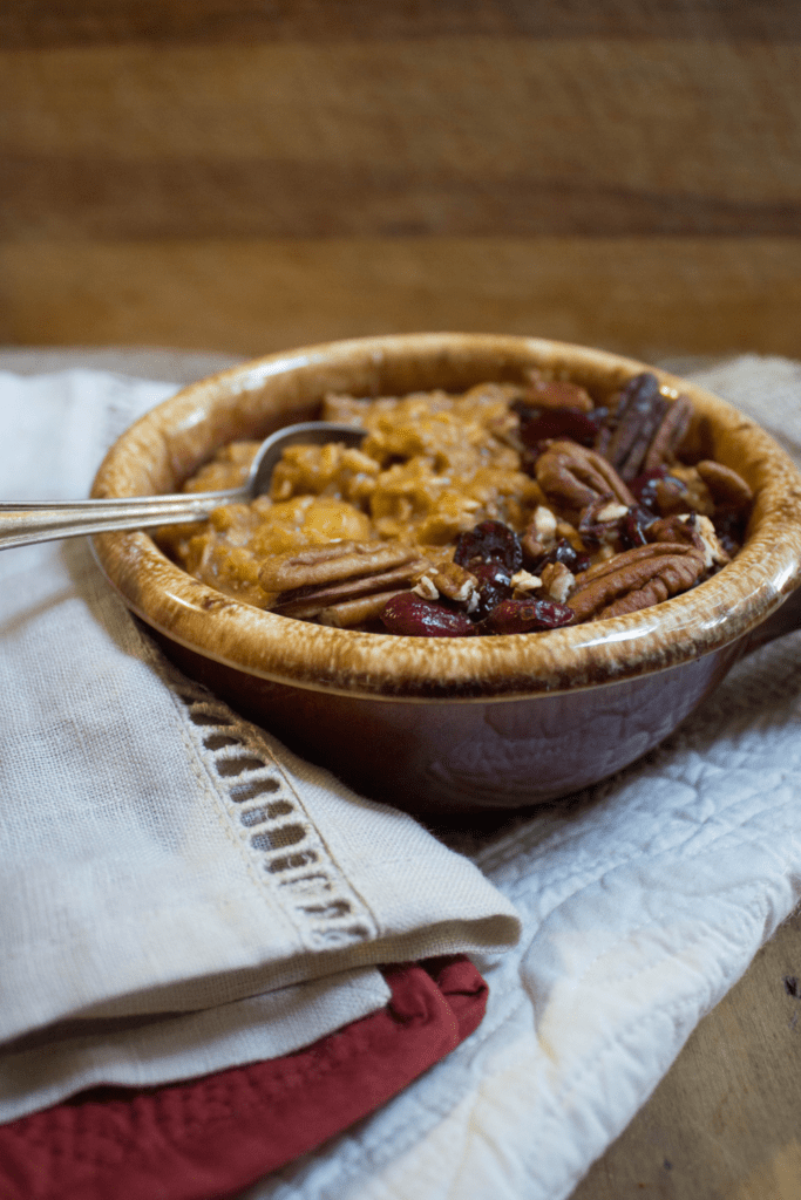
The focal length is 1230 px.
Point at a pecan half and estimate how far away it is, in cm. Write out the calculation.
Position in the image: (331, 563)
Edges: (258, 575), (414, 550)
Span in pixels = sqrt((414 - 258)^2 + (575 - 550)^2) = 158 px
True span: about 3.1 cm
Depth = focal length * true span / span in pixels = 1230 * 3.1 / 158 = 24.1 cm
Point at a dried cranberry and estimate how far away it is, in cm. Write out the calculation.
Position in the image: (423, 618)
Edges: (384, 609), (474, 628)
Span in pixels = sqrt((474 - 384)^2 + (628 - 609)^2) = 92 px
True span: about 1.7 cm
Depth = focal length * true span / span in pixels = 1230 * 1.7 / 92 = 22.7 cm
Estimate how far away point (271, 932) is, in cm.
19.4
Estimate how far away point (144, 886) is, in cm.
20.0
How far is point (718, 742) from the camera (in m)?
0.268
